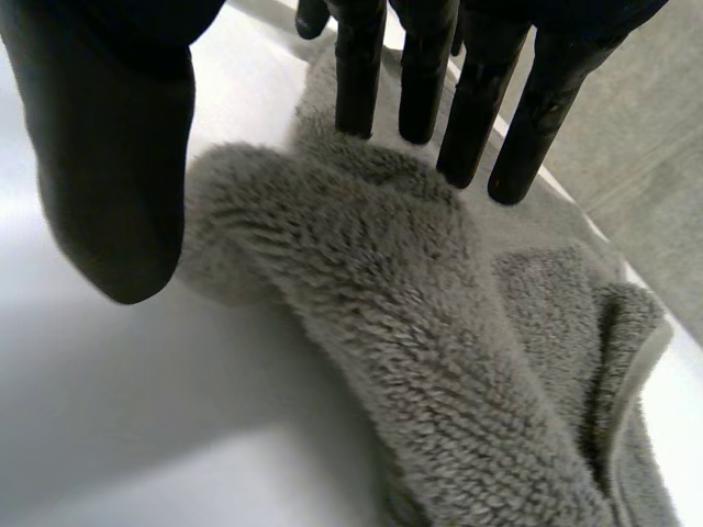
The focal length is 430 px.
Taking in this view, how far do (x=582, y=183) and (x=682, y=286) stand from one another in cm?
19.7

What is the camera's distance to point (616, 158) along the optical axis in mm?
632

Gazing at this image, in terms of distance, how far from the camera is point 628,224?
0.626m

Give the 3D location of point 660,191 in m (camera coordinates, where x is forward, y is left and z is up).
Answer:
(0.599, -0.438, 0.096)

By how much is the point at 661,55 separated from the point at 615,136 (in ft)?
0.377

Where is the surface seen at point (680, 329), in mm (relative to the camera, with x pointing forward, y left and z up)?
(571, -444, -93)

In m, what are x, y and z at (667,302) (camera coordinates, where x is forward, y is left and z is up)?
(0.599, -0.446, -0.060)

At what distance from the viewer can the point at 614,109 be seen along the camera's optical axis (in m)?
0.632

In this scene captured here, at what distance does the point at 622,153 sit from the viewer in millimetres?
628

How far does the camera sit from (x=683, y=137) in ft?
1.899

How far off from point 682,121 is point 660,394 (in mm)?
391

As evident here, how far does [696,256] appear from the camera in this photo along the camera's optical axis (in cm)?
57.5

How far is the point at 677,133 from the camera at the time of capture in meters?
0.583

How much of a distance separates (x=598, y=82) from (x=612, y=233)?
0.227 metres

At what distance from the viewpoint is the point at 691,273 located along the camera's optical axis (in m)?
0.580

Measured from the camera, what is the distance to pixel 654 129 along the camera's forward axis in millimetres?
601
